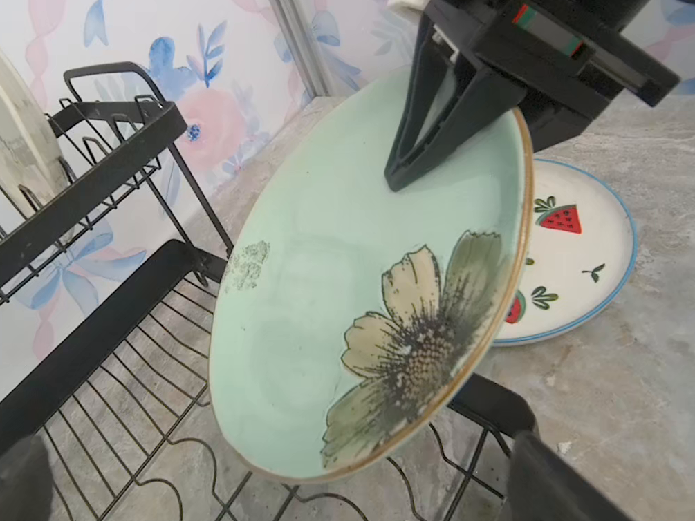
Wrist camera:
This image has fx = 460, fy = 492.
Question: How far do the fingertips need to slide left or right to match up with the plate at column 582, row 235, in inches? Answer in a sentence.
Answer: Compared with the fingertips, the plate at column 582, row 235 sits off to the side by 9.9 inches right.

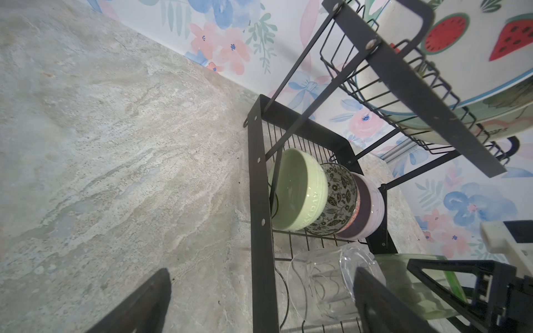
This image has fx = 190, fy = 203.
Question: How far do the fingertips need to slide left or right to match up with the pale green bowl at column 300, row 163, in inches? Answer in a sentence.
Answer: Compared with the fingertips, the pale green bowl at column 300, row 163 sits off to the side by 2.2 inches right.

